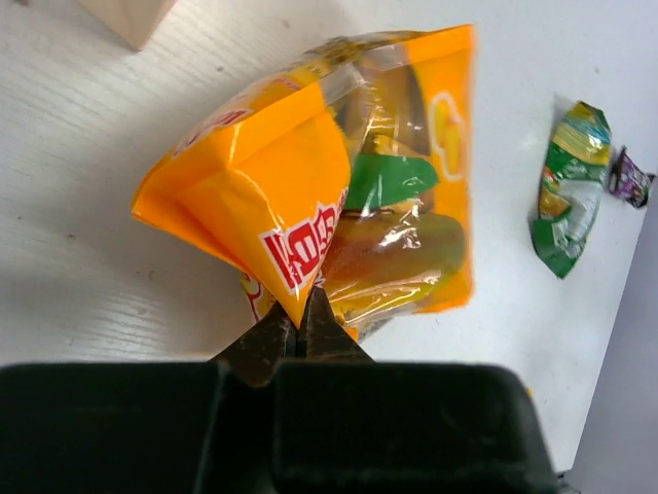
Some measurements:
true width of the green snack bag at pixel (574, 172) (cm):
5.9
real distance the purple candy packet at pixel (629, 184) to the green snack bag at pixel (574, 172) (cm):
22.2
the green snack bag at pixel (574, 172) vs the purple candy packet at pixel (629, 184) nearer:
green snack bag
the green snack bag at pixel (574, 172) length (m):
0.172
